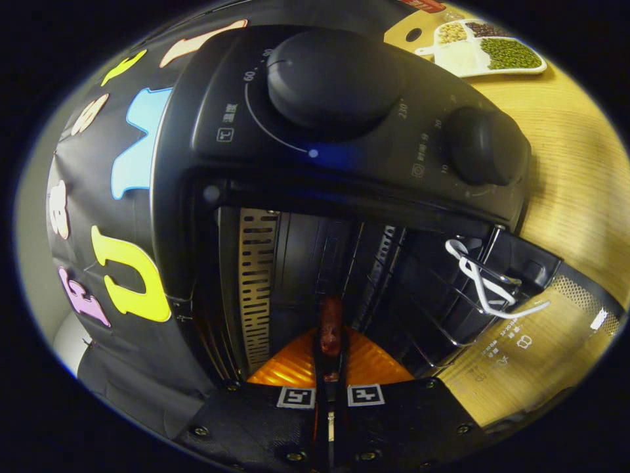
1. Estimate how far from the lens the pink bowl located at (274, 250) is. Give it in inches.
not in view
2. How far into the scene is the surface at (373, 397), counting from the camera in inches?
2.2
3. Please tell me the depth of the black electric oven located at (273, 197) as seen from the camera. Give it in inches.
2.4
